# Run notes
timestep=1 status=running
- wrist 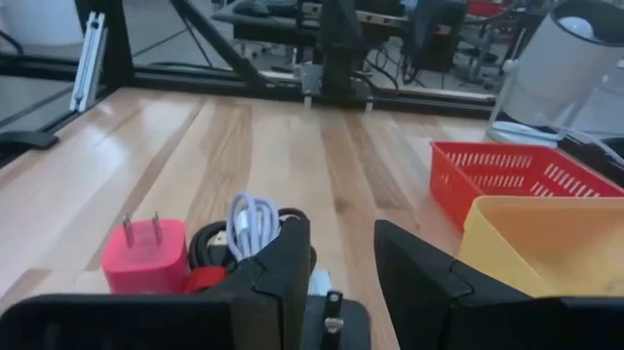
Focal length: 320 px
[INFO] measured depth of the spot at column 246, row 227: 6.6in
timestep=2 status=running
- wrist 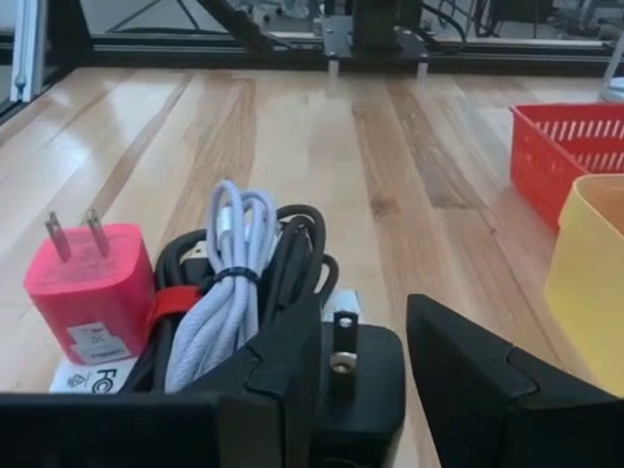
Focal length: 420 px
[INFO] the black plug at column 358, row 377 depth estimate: 4.2in
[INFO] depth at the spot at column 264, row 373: 2.5in
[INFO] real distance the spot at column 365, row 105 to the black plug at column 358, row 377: 14.6in
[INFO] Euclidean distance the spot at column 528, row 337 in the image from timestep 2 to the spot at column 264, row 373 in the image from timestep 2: 7.4in
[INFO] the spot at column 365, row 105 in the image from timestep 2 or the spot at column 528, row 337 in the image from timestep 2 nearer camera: The spot at column 528, row 337 in the image from timestep 2
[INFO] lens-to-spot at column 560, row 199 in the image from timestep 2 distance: 10.1in
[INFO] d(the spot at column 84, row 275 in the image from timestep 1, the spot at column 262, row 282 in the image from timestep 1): 8.5in
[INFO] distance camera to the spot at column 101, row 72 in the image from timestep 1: 18.1in
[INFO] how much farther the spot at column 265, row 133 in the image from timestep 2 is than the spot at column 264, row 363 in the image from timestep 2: 12.4in
